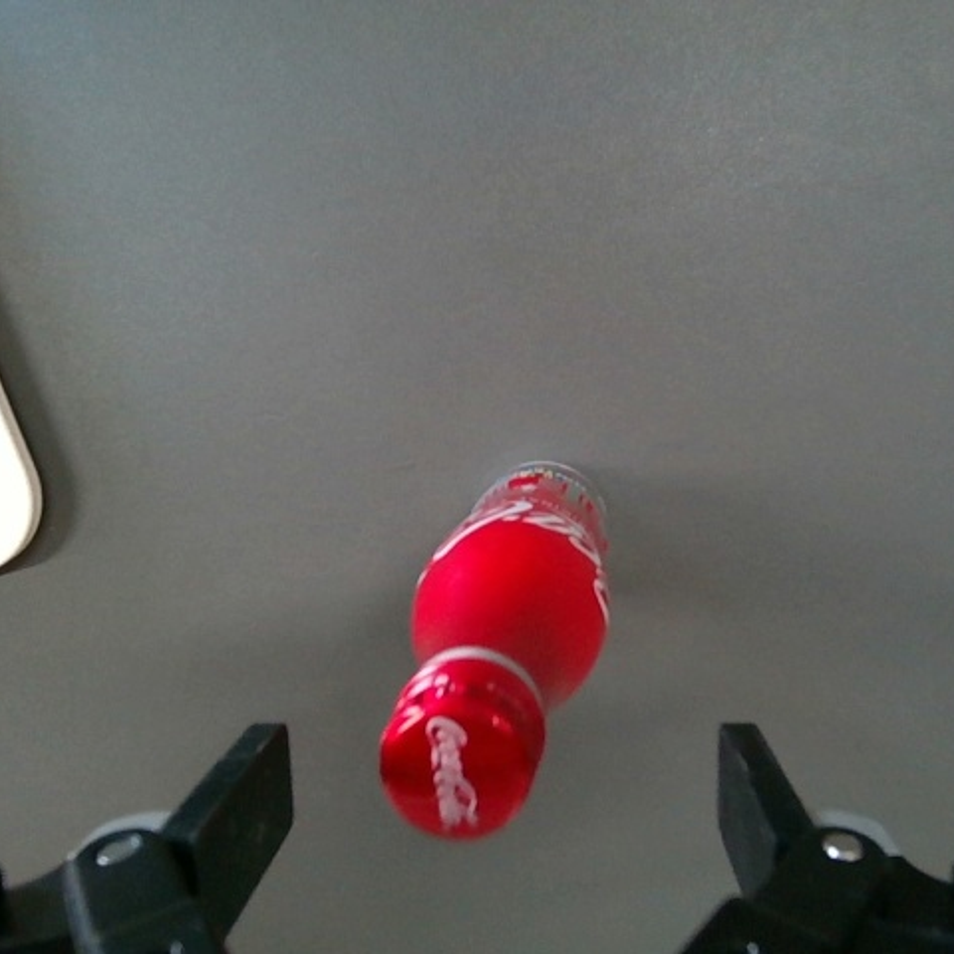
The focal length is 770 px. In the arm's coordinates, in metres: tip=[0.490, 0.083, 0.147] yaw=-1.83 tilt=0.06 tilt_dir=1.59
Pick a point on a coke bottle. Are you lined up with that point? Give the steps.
Coke bottle: at (505, 638)
Where the gripper would land: (495, 741)
Error right in the picture ≈ 0.003 m
Error up in the picture ≈ 0.021 m
Picture right, in the arm's axes = (cos(yaw), sin(yaw)) = (cos(-1.83), sin(-1.83)) = (-0.256, -0.967)
Picture up, in the arm's axes = (-sin(yaw), cos(yaw)) = (0.967, -0.256)
Move = error right · picture right + error up · picture up = 0.003 · (-0.256, -0.967) + 0.021 · (0.967, -0.256) = (0.020, -0.008) m
Target = tip + move = (0.490, 0.083) + (0.020, -0.008) = (0.510, 0.075) m
Distance to move = √(0.020² + (-0.008)²) = 0.022 m
Lined up (within 0.02 m)? 0.022 ≥ 0.02, so no
